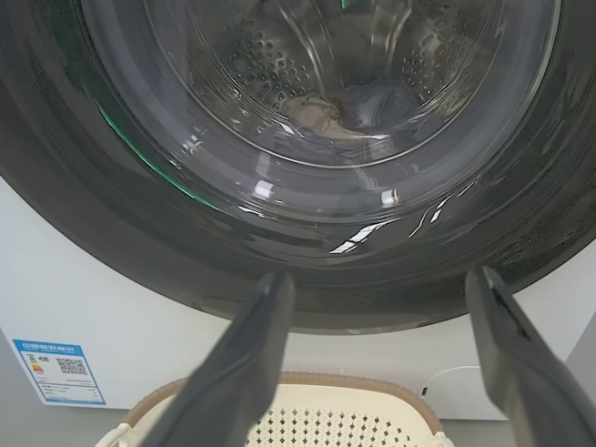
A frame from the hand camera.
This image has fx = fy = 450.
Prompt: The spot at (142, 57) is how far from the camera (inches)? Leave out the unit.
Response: 12.2

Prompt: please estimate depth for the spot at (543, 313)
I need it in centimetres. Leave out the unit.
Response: 39.2

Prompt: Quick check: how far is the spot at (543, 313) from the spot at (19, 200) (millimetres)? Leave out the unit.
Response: 441

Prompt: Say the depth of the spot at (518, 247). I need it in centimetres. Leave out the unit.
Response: 30.0

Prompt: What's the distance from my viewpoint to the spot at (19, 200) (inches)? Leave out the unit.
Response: 13.8

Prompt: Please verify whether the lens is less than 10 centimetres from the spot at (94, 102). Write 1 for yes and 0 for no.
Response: 0

